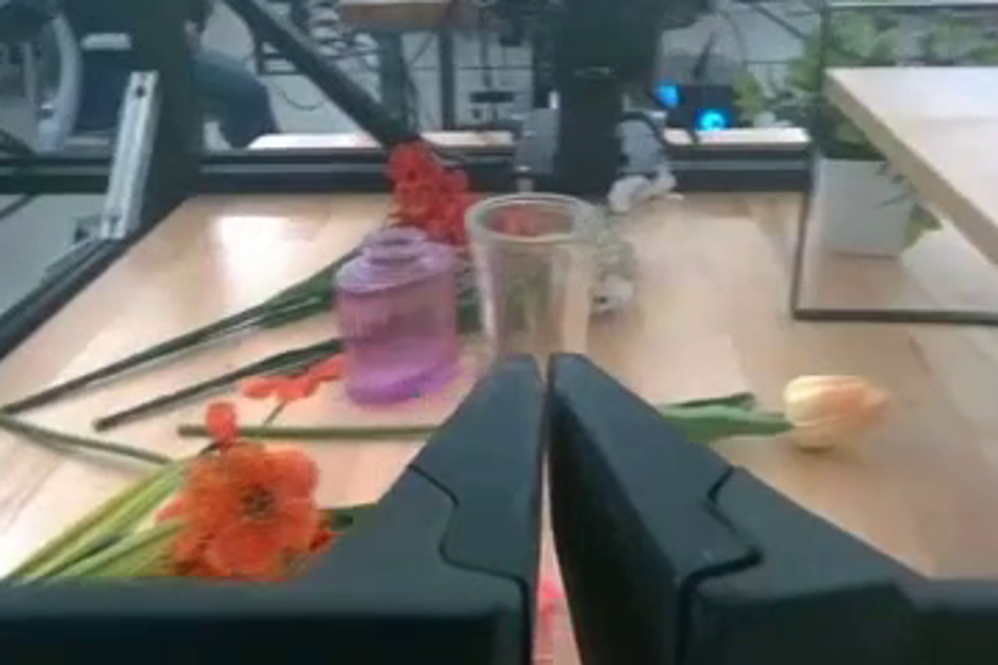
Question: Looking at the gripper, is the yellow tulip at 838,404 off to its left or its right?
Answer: With respect to the fingers, the yellow tulip at 838,404 is located on the right.

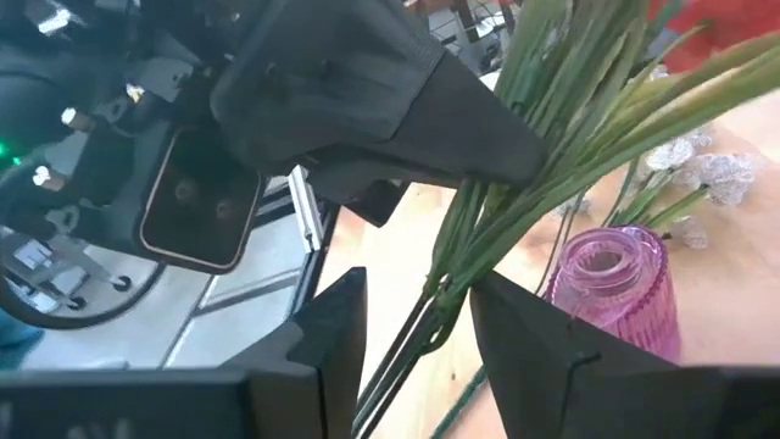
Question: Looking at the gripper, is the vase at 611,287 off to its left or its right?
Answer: With respect to the fingers, the vase at 611,287 is located on the right.

